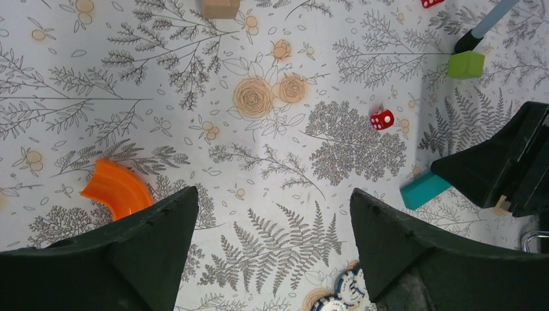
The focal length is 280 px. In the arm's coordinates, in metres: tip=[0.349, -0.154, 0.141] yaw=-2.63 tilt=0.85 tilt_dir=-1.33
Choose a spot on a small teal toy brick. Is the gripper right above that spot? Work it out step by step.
Small teal toy brick: pixel (429, 184)
Where the gripper would land: (235, 169)
Gap right in the image ≈ 0.223 m
Gap up in the image ≈ -0.022 m
Image right, in the arm's axes = (cos(yaw), sin(yaw)) = (cos(-2.63), sin(-2.63)) = (-0.872, -0.490)
Image up, in the arm's axes = (-sin(yaw), cos(yaw)) = (0.490, -0.872)
Move = gap right · image right + gap up · image up = 0.223 · (-0.872, -0.490) + (-0.022) · (0.490, -0.872) = (-0.205, -0.090) m
Target = tip + move = (0.349, -0.154) + (-0.205, -0.090) = (0.144, -0.244) m
Distance to move = √((-0.205)² + (-0.090)²) = 0.224 m
Lined up (within 0.02 m)? 0.224 ≥ 0.02, so no
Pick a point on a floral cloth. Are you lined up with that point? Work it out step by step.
Floral cloth: pixel (225, 105)
Where the gripper would land: (235, 169)
Gap right in the image ≈ -0.009 m
Gap up in the image ≈ 0.061 m
Image right, in the arm's axes = (cos(yaw), sin(yaw)) = (cos(-2.63), sin(-2.63)) = (-0.872, -0.490)
Image up, in the arm's axes = (-sin(yaw), cos(yaw)) = (0.490, -0.872)
Move = gap right · image right + gap up · image up = -0.009 · (-0.872, -0.490) + 0.061 · (0.490, -0.872) = (0.038, -0.049) m
Target = tip + move = (0.349, -0.154) + (0.038, -0.049) = (0.387, -0.203) m
Distance to move = √(0.038² + (-0.049)²) = 0.062 m
Lined up (within 0.02 m)? 0.062 ≥ 0.02, so no
